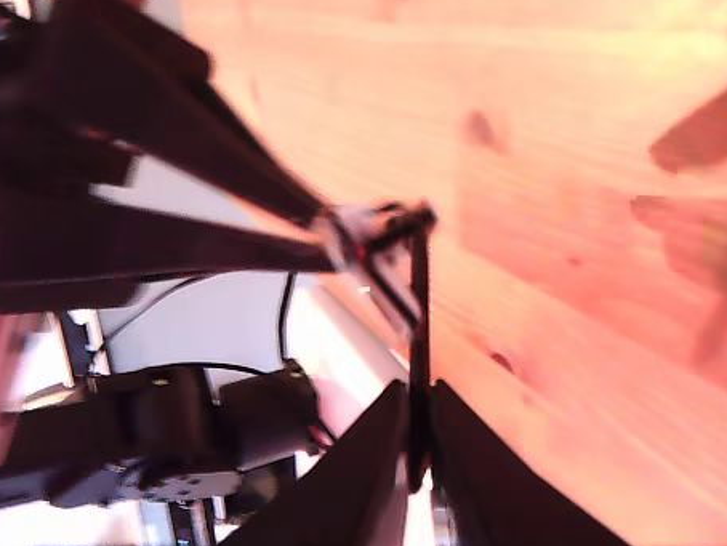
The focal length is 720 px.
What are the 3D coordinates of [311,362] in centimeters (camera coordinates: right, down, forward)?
(-3.9, 6.7, 54.6)

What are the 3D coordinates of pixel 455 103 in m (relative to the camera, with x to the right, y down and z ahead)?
(0.038, -0.071, 0.298)

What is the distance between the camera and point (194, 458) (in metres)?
0.470

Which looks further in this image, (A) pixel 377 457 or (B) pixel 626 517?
(B) pixel 626 517

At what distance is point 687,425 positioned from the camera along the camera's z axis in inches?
8.35

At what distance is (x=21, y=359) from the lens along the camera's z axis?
7.79 inches

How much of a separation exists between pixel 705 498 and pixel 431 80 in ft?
0.640

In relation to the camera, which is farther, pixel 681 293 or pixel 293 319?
pixel 293 319

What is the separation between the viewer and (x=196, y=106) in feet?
0.547

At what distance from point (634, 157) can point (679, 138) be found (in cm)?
1.8

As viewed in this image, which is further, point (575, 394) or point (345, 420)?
point (345, 420)

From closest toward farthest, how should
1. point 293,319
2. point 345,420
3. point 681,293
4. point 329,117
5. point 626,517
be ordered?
point 681,293 → point 626,517 → point 329,117 → point 345,420 → point 293,319

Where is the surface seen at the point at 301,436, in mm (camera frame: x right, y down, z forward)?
(-43, 115, 517)

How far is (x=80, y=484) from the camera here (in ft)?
1.483

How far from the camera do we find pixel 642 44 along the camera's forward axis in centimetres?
19.8

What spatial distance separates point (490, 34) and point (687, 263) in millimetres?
117

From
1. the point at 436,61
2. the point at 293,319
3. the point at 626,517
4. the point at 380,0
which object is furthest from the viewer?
the point at 293,319

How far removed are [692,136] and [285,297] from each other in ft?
1.425

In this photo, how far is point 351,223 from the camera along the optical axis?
165 mm

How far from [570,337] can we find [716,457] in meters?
0.066

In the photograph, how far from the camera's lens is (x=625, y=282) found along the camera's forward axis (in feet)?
0.736

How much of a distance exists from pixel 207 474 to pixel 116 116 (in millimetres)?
358

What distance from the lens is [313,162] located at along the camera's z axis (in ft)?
1.591
